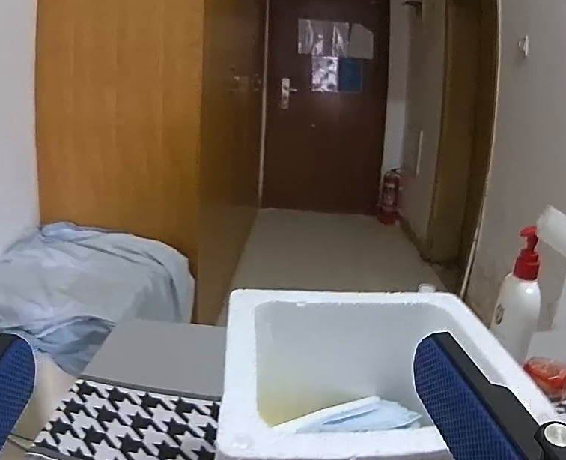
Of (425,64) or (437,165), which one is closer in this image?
(437,165)

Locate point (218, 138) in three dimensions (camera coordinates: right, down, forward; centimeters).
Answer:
(-24.3, -34.8, 173.5)

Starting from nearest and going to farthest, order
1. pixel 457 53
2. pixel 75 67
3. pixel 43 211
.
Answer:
pixel 75 67, pixel 43 211, pixel 457 53

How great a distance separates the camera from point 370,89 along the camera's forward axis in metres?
3.730

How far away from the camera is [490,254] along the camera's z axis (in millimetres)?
2027

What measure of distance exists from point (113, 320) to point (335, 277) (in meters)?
1.786

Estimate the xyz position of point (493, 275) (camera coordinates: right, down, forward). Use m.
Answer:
(0.982, 0.219, 1.990)

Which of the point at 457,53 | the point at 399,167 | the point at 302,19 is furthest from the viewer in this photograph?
the point at 399,167

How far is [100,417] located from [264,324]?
0.212 m

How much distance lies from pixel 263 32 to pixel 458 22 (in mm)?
1621

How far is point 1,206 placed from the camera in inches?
48.61

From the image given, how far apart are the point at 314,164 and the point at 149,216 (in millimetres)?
2610

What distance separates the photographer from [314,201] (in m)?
4.017

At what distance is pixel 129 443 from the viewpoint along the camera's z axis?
1.225 ft

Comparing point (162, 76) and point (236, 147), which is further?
point (236, 147)

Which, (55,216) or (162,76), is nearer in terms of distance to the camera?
(162,76)

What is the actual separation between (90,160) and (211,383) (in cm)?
116.1

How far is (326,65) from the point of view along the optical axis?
368.5cm

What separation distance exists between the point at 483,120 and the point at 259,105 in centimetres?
178.7

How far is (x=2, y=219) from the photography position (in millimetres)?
1249

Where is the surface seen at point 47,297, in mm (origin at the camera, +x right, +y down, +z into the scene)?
(-613, 187, 1094)

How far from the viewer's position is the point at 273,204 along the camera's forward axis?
4034 millimetres

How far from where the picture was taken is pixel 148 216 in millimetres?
1470
